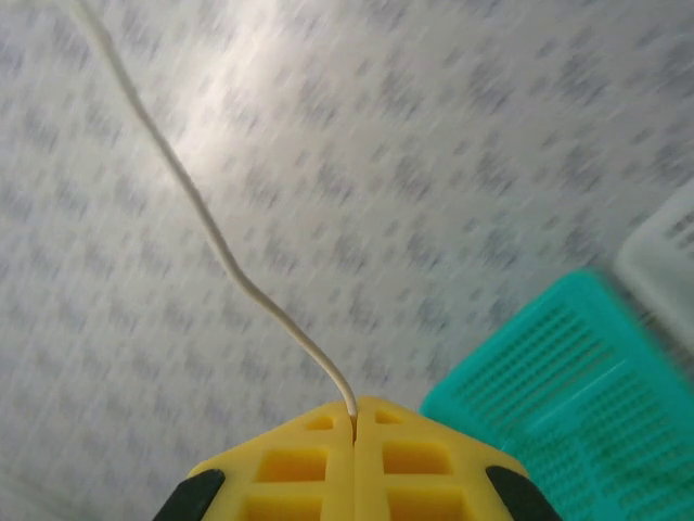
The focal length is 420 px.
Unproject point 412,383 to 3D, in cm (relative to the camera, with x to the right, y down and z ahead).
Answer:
(8.6, 16.5, 57.1)

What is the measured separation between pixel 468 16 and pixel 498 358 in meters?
0.360

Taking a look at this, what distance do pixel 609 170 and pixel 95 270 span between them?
2.110 feet

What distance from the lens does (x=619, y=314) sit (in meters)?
0.373

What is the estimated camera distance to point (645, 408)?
38.8cm

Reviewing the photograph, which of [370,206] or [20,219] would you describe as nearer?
[370,206]

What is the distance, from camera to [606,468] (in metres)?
0.385

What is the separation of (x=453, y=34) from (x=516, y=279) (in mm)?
271

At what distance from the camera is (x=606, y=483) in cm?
37.7

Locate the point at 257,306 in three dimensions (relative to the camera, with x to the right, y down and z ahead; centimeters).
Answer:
(-12.1, 6.0, 56.2)

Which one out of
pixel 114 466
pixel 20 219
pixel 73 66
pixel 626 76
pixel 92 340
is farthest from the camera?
pixel 114 466

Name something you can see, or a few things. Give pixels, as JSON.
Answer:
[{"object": "pale cable", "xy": [222, 255]}]

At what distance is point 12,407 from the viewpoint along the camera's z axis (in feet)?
2.365

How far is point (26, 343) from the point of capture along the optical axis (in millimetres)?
656

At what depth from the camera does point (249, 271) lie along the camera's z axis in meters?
0.542

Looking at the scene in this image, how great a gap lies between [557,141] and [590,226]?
0.101m

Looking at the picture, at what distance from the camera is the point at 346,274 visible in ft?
1.712

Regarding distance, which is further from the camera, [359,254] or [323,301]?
[323,301]
